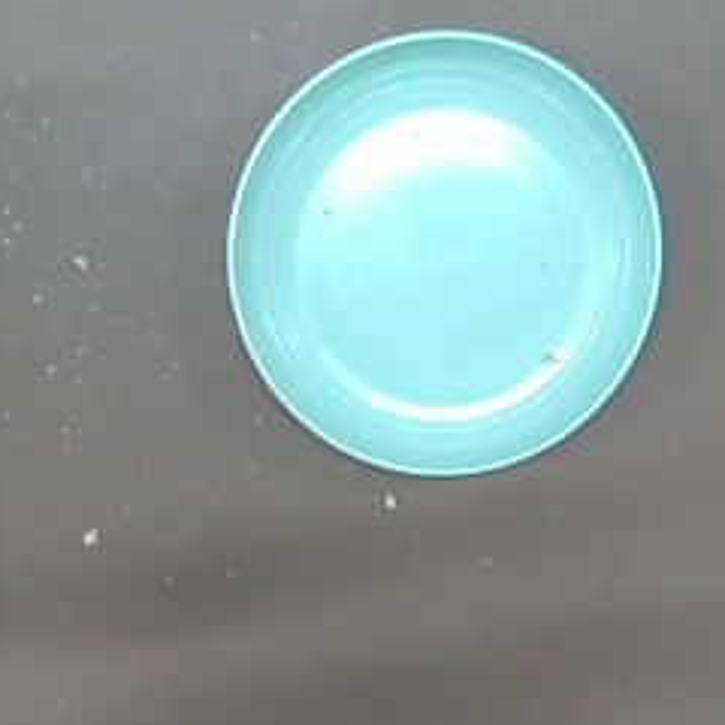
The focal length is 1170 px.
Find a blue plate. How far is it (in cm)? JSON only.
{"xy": [448, 212], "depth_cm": 54.5}
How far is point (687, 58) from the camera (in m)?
0.534
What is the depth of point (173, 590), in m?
0.593
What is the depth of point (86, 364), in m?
0.565
